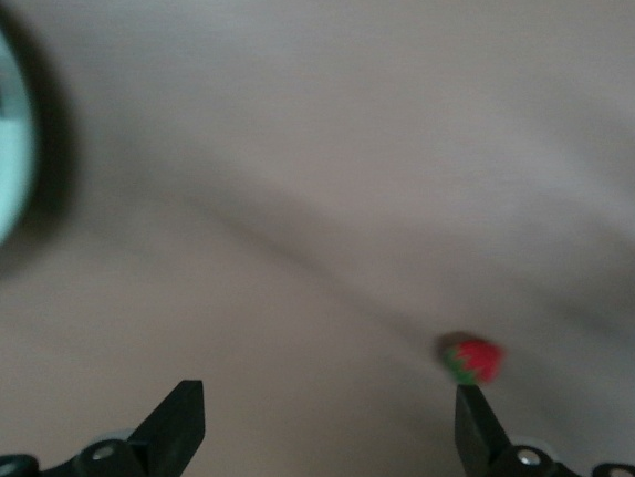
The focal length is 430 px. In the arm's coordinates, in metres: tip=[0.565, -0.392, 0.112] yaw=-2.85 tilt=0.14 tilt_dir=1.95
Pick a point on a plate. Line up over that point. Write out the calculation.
Plate: pixel (12, 131)
Going straight down, the gripper lands at: (338, 304)
Gap right in the picture ≈ -0.177 m
Gap up in the picture ≈ 0.110 m
Picture right, in the arm's axes = (cos(yaw), sin(yaw)) = (cos(-2.85), sin(-2.85)) = (-0.958, -0.287)
Picture up, in the arm's axes = (-sin(yaw), cos(yaw)) = (0.287, -0.958)
Move = gap right × picture right + gap up × picture up = -0.177 × (-0.958, -0.287) + 0.110 × (0.287, -0.958) = (0.201, -0.055) m
New position = tip + move = (0.565, -0.392) + (0.201, -0.055) = (0.766, -0.447) m
Distance to move = √(0.201² + (-0.055)²) = 0.208 m
Lined up before the move (within 0.02 m)? 0.208 ≥ 0.02, so no
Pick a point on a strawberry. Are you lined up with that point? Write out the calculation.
Strawberry: pixel (476, 360)
Going straight down, the gripper lands at: (338, 304)
Gap right in the picture ≈ 0.084 m
Gap up in the picture ≈ -0.031 m
Picture right, in the arm's axes = (cos(yaw), sin(yaw)) = (cos(-2.85), sin(-2.85)) = (-0.958, -0.287)
Picture up, in the arm's axes = (-sin(yaw), cos(yaw)) = (0.287, -0.958)
Move = gap right × picture right + gap up × picture up = 0.084 × (-0.958, -0.287) + (-0.031) × (0.287, -0.958) = (-0.089, 0.006) m
New position = tip + move = (0.565, -0.392) + (-0.089, 0.006) = (0.476, -0.386) m
Distance to move = √((-0.089)² + 0.006²) = 0.089 m
Lined up (within 0.02 m)? 0.089 ≥ 0.02, so no
